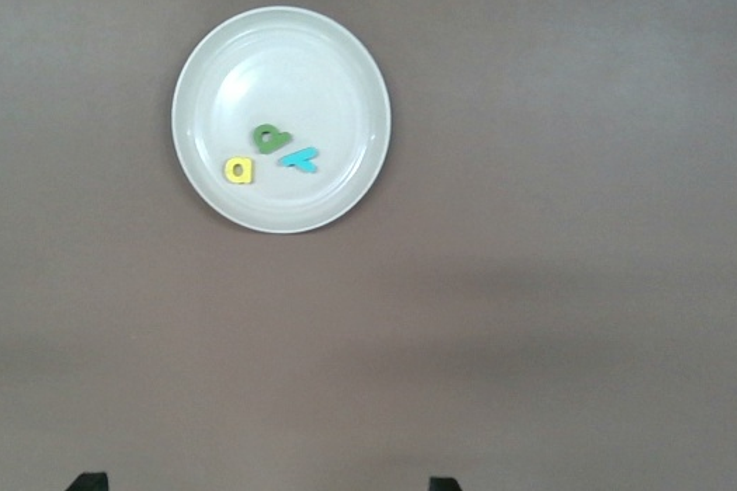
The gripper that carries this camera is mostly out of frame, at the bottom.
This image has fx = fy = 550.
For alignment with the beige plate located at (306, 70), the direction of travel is right.
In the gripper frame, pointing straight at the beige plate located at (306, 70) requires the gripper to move up.
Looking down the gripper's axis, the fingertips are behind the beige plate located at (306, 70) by 36 centimeters.
